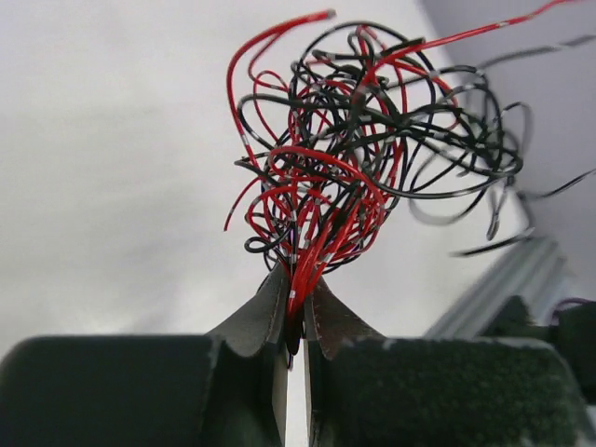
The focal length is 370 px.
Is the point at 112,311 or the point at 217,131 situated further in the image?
the point at 217,131

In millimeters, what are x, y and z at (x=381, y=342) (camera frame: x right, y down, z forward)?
(7, 10, 33)

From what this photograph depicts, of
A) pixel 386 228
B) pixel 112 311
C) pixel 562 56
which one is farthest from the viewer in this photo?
pixel 562 56

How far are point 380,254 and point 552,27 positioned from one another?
0.468 m

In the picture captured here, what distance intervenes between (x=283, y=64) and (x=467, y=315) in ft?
1.117

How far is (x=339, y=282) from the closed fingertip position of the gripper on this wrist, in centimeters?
17.3

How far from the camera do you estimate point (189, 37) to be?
0.987 feet

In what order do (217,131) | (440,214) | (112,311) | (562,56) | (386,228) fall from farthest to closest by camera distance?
(562,56)
(440,214)
(386,228)
(217,131)
(112,311)

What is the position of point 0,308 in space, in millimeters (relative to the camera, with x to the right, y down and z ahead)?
(-151, 40, 182)

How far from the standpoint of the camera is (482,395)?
30mm

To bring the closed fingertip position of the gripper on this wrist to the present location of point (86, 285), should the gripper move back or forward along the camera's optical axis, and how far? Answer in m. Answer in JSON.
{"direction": "forward", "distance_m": 0.056}

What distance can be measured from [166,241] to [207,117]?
0.354 ft

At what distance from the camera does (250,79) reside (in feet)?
1.080

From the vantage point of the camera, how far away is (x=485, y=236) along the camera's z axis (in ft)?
1.625

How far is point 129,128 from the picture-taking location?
0.248m

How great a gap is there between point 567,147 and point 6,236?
27.23 inches

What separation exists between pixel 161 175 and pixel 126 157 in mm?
25

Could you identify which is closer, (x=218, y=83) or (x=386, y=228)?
(x=218, y=83)

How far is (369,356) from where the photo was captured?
0.032m

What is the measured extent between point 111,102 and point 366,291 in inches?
9.89

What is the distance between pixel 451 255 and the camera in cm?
43.0

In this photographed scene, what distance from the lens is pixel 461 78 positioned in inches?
24.22

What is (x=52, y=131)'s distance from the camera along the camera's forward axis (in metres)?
0.219

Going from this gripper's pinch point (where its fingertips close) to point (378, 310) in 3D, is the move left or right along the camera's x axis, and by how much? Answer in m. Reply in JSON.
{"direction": "right", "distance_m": 0.073}

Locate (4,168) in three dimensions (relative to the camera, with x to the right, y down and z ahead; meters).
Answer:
(-0.164, -0.034, 0.200)

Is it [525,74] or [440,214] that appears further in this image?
[525,74]

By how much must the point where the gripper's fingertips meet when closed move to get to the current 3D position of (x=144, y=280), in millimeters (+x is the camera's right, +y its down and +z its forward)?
(-94, 15, 76)
